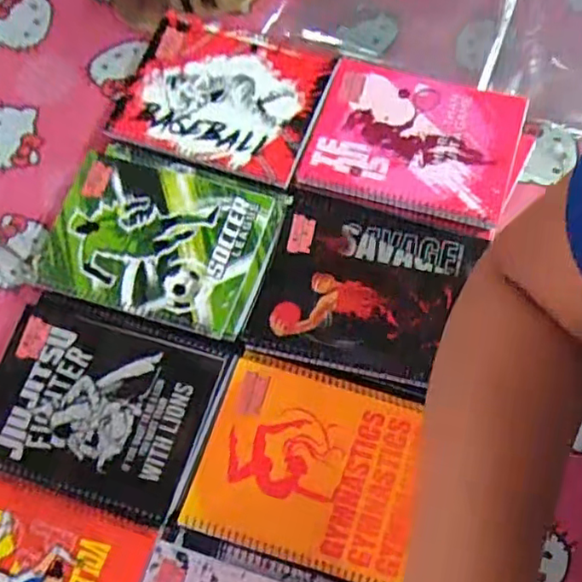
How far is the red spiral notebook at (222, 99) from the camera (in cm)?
62.7
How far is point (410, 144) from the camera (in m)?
0.60
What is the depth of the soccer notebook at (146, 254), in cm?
58.3
